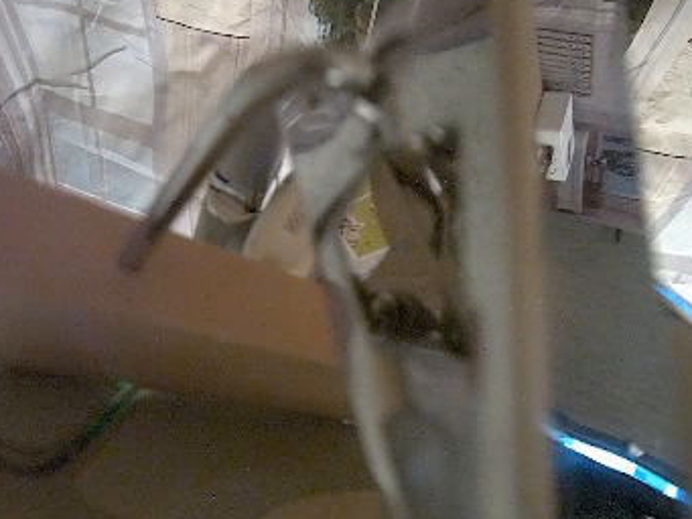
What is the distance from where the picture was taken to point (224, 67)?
574 mm

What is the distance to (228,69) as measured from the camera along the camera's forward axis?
574 mm

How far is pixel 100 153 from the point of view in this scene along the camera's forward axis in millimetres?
669

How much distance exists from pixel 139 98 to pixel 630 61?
589 millimetres

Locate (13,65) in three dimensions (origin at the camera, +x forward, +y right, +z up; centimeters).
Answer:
(62.1, -46.0, 24.4)

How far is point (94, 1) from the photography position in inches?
21.71

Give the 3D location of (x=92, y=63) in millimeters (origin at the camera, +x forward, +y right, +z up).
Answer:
(600, -336, 236)

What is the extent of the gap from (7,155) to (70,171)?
0.390ft

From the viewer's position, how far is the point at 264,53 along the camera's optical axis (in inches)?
21.96

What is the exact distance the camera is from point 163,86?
60.1 centimetres

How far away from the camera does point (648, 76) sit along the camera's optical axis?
0.525 metres

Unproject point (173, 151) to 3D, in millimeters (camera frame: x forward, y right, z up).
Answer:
(639, -245, 139)

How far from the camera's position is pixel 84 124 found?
65.2 centimetres

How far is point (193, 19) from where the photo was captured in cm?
54.4
